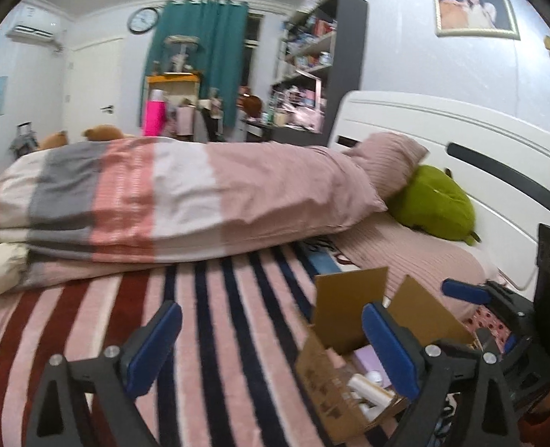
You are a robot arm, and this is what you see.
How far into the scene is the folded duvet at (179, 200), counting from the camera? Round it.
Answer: About 51 centimetres
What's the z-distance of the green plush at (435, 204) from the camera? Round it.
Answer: About 60 centimetres
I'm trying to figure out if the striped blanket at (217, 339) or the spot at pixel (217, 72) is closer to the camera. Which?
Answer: The striped blanket at (217, 339)
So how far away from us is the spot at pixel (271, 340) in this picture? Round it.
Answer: About 37 centimetres
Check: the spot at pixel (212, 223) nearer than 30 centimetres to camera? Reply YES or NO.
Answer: NO
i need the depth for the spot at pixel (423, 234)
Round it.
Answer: About 65 centimetres
